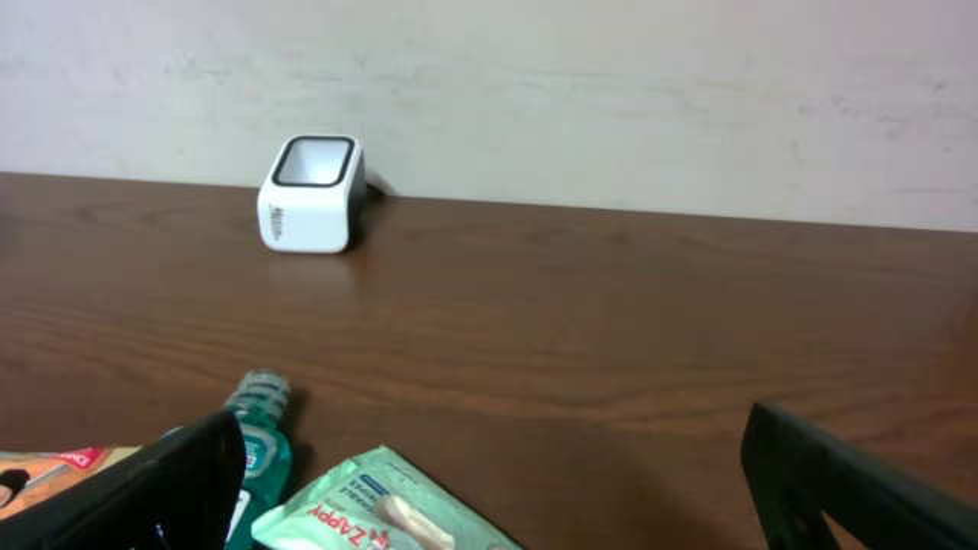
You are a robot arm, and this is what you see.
Could you tell me the side and height adjustment to line the gripper up with the pale green pack at column 327, row 520? No need to be exact. Answer in a sentence.
=> Move 3 inches left and 5 inches down to align with the pale green pack at column 327, row 520.
Is the pale green pack at column 327, row 520 still farther away than 6 inches along the line the tool tip is pointing? Write 1 for yes and 0 for no.
=> 0
In this wrist-cam shot, is the packet at column 38, row 474 on the left or the right side of the fingers? Answer in a sentence.
=> Pretty sure it's left.
Please find the distance between the Listerine bottle at column 255, row 404 and the gripper's fingertips. No need to be exact. Answer in a sentence.
=> The fingertips are 9 inches from the Listerine bottle at column 255, row 404.
Would the hand remain short of the packet at column 38, row 474 following a 7.7 inches forward move along its axis? Write 1 for yes and 0 for no.
=> 0
Does the robot need to move its hand up or down, as its camera sees things, to point at the packet at column 38, row 474? Answer in a sentence.
=> The gripper should go down.
